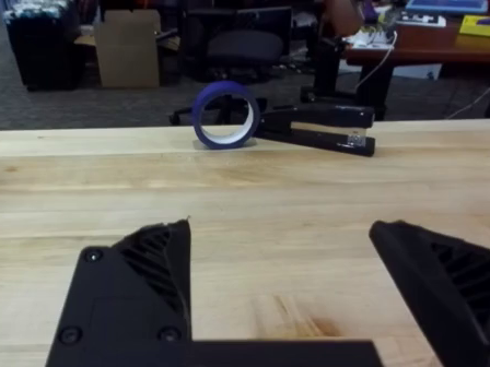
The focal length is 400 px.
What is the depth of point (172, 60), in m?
3.338
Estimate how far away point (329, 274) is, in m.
0.392
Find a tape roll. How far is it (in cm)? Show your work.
Position in the image: (222, 87)
Edge pixels: (226, 81), (226, 148)
Size in pixels = 148 - 81 = 67 px
True size ≈ 9.5 cm
Distance = focal length · true size / size in pixels = 400 · 9.5 / 67 = 56.7 cm
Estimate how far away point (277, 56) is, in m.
2.089
